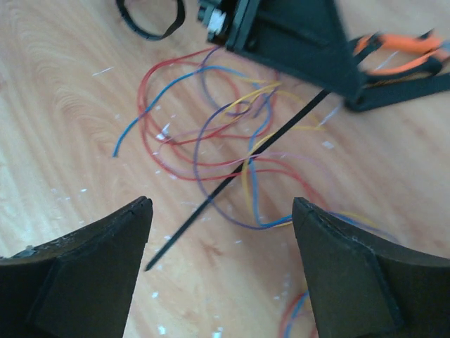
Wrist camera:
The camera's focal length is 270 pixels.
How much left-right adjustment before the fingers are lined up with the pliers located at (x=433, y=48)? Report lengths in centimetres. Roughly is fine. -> Around 23 centimetres to the right.
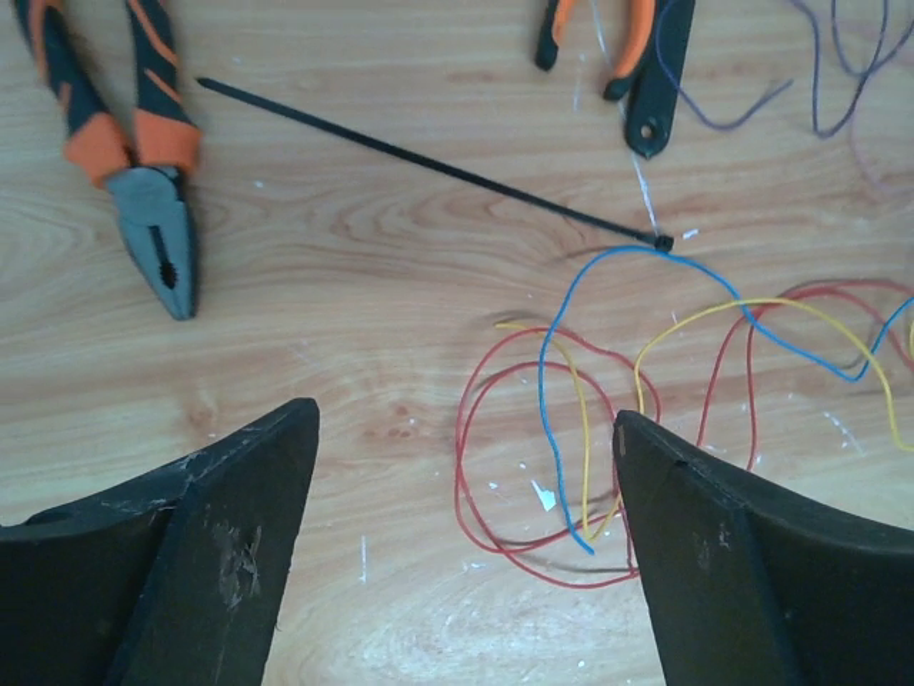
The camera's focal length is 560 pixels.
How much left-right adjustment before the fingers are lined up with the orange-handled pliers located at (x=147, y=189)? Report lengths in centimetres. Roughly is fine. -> Around 14 centimetres to the left.
